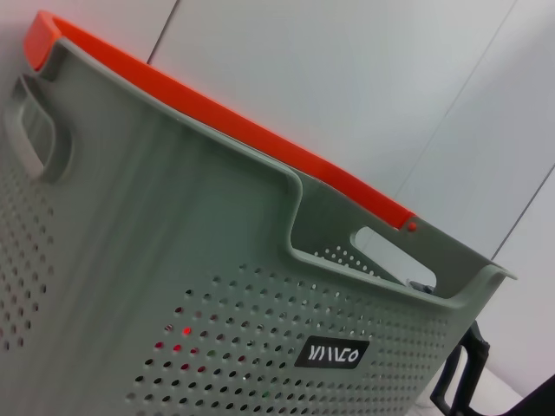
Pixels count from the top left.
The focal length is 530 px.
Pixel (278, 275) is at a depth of 273 mm.
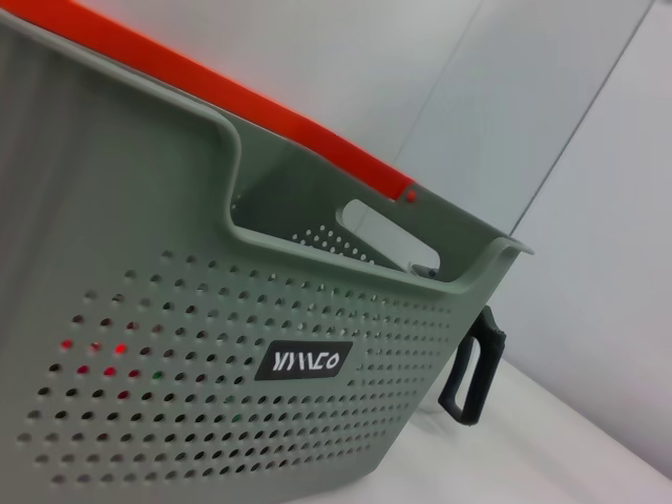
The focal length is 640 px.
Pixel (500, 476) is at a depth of 571 mm.
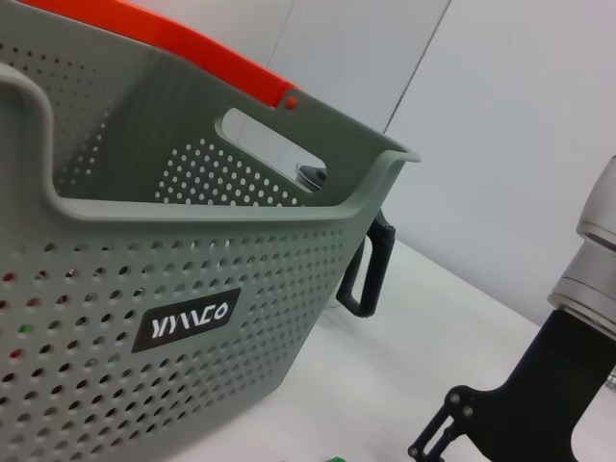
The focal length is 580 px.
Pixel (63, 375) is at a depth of 216 mm.
